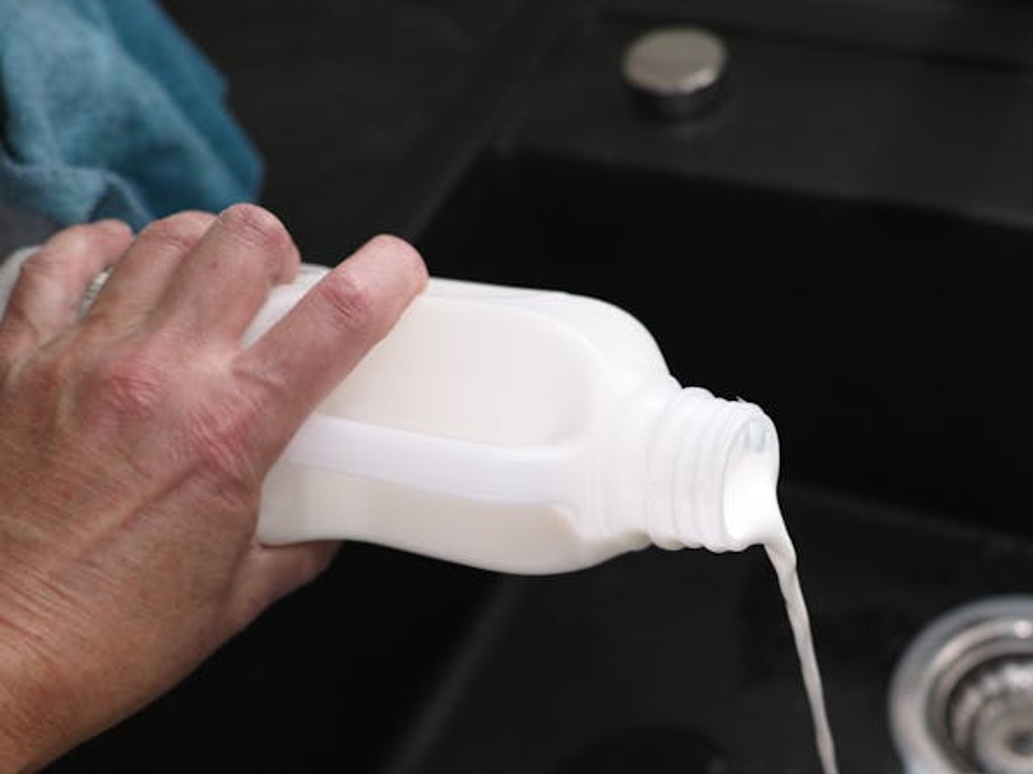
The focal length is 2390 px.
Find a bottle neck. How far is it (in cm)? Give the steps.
Pixel: (710, 474)
Edges: (705, 391), (716, 550)
Size in pixels = √((716 − 705)² + (550 − 391)²) = 159 px
Actual size ≈ 4.2 cm
Depth = focal length × actual size / size in pixels = 2390 × 4.2 / 159 = 63.1 cm
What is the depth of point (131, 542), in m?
0.645
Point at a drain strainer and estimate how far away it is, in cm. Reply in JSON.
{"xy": [1021, 691], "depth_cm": 88.2}
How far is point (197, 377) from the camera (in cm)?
64.9
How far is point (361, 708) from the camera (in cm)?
87.8
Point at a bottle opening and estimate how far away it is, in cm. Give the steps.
Pixel: (752, 485)
Edges: (747, 545), (761, 413)
Size in pixels = √((761 − 747)² + (545 − 413)²) = 133 px
Actual size ≈ 3.6 cm
Depth = focal length × actual size / size in pixels = 2390 × 3.6 / 133 = 64.7 cm
